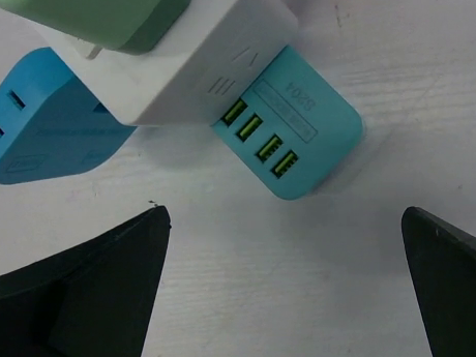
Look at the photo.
When a scanner sweeps this picture from top to bottom, does it reach the teal plastic power strip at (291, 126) earlier than the white adapter block at (235, 27)?
Answer: no
A horizontal line sweeps up the photo from the bottom edge. Which of the teal plastic power strip or the white adapter block at (235, 27) does it touch first?
Answer: the teal plastic power strip
